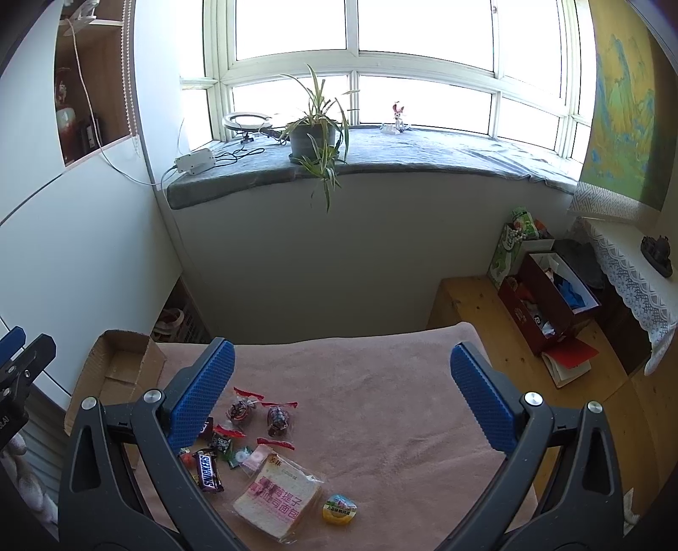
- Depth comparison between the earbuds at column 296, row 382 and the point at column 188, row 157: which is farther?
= no earbuds visible
- Guess how far the point at column 238, row 257 is from the lens. [m] Digits only.
= 0.805
- For this image, determine the depth of the pink cloth at column 381, row 402. [m] Digits only.
= 0.357
- Give the depth of the point at column 349, row 325 relative to the camera. [m] Digits only.
= 1.036
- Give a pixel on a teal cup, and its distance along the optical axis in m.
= no teal cup in this image
